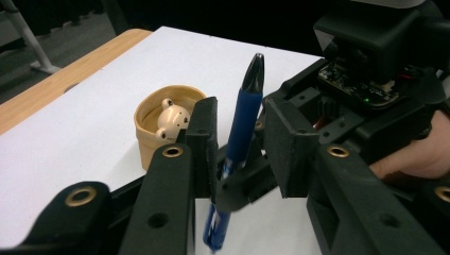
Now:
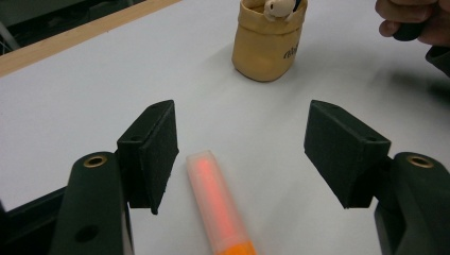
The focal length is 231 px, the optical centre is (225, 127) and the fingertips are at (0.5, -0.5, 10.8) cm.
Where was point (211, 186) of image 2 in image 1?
out of view
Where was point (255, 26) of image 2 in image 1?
[153, 144]
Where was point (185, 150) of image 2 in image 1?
out of view
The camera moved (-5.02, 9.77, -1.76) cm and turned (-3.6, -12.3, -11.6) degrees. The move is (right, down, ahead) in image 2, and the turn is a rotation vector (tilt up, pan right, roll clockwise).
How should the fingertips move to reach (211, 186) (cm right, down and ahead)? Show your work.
Match in image 1: out of view, so can't triangulate
Depth by eye ≈ 17.8 cm
Right of the camera = (x − centre x) × depth ÷ focal length = (211 − 225) × 17.8 ÷ 231 = -1.1 cm
Down from the camera = (y − centre y) × depth ÷ focal length = (186 − 127) × 17.8 ÷ 231 = 4.5 cm
From the fingertips = (right, down, depth) − fingertips = (-1.1, 4.5, 17.8) − (0.5, -0.5, 10.8) = (-1.6, 5.0, 7.0) cm
Would closing now pinch that exact spot? no
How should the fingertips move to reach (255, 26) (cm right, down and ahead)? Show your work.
Match in image 1: (153, 144)
Lens distortion: small
With the camera's turn undone = (153, 144) rotated by (3.6, 12.3, 11.6) degrees = (204, 120)
Shift in y = 120 − 26 = 94 px
Pixels from centre = 120 − 127 = -7 px
Depth = (focal length × move down − pixels from centre × move ahead) ÷ shift = (231 × 9.77 − (-7) × (-1.76)) ÷ 94 = (2256.87 − 12.32) ÷ 94 = 2244.55 ÷ 94 = 23.9 cm
Right of the camera ≈ 3.1 cm
Down from the camera ≈ -10.6 cm
From the fingertips = (right, down, depth) − fingertips = (3.1, -10.6, 23.9) − (0.5, -0.5, 10.8) = (2.6, -10.1, 13.1) cm
Would closing now pinch that exact spot? no
